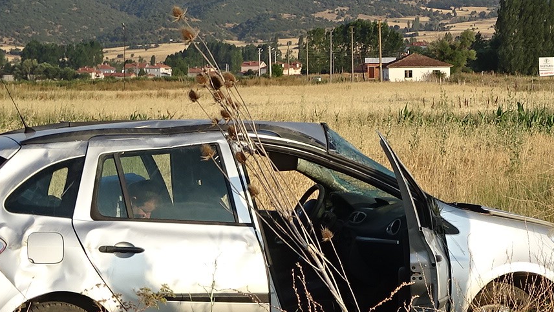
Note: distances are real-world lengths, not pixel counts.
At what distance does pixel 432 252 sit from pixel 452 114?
67.7 feet

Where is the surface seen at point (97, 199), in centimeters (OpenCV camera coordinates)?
(-100, 24, 589)

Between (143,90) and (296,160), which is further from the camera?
(143,90)

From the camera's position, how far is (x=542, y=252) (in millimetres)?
6164

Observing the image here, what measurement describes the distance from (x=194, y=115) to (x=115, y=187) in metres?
23.1

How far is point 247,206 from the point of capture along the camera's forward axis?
594 cm

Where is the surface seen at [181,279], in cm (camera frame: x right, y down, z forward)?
(-53, 69, 577)

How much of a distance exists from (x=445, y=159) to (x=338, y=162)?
29.6 feet

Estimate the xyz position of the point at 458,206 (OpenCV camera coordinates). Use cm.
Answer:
(117, 33, 657)

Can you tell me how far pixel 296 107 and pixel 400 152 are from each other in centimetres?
1621

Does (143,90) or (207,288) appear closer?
(207,288)

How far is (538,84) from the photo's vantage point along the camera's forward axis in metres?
62.0

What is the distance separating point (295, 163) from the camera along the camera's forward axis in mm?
6753

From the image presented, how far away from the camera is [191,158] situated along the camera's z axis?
614cm

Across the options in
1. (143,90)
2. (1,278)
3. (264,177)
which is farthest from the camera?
(143,90)

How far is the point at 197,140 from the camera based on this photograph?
617 cm

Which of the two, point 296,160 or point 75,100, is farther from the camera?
point 75,100

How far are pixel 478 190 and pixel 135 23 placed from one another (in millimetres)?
6986

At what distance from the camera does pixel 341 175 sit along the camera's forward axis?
737 cm

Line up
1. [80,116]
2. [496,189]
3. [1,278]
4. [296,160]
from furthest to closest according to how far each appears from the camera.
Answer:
[80,116]
[496,189]
[296,160]
[1,278]

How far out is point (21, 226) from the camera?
18.7 ft

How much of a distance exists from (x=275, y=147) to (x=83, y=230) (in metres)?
1.20

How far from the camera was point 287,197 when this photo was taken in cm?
428
